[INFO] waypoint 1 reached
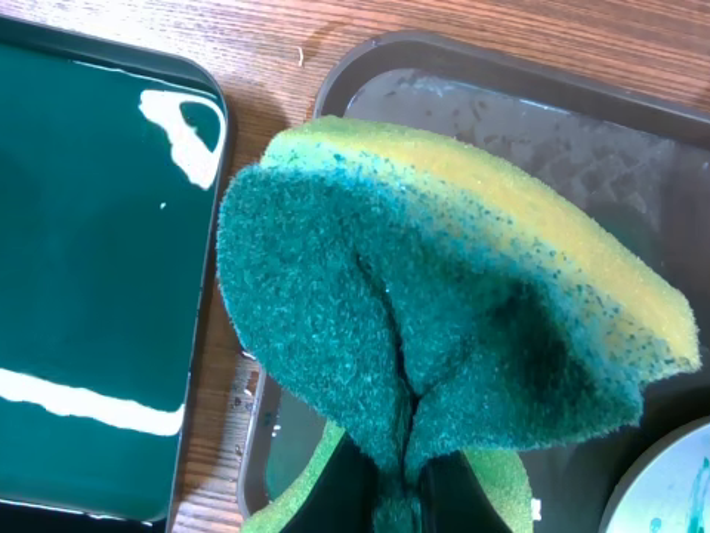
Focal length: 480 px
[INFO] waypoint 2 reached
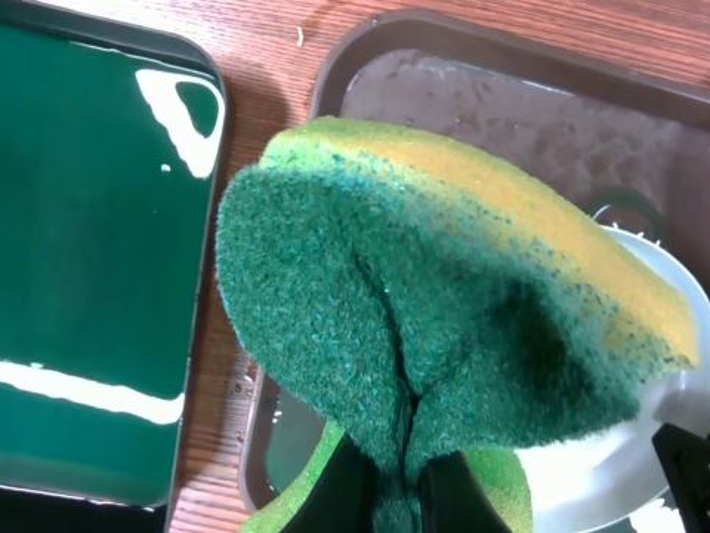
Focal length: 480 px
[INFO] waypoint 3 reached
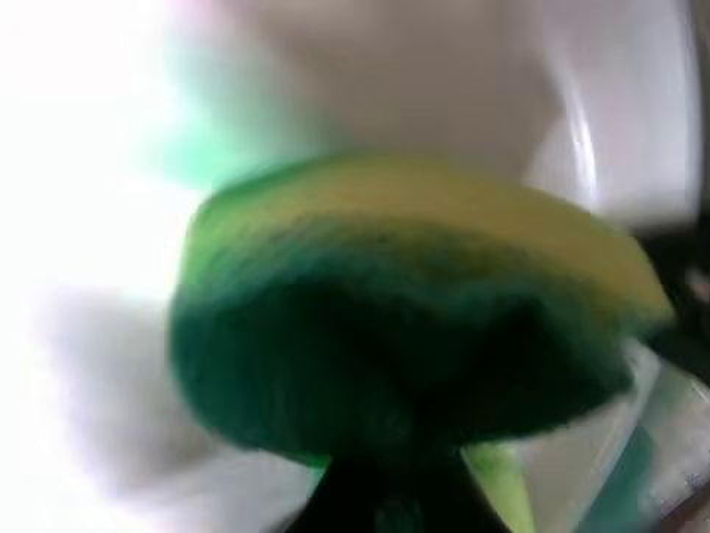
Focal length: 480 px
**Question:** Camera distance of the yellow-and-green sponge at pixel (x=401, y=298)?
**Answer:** 8.8cm

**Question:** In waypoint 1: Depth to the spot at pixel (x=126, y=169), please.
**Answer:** 26.1cm

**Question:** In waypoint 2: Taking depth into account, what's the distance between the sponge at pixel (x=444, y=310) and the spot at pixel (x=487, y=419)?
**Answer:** 1.7cm

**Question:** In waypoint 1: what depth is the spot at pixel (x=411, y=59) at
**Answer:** 23.7cm

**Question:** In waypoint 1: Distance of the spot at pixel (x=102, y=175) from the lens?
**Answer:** 26.3cm

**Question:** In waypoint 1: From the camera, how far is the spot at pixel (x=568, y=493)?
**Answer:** 28.2cm

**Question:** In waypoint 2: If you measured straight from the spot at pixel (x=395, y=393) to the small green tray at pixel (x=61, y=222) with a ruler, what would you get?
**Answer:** 25.4cm

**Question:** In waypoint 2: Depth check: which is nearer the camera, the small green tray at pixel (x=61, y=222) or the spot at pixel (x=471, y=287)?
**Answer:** The spot at pixel (x=471, y=287)

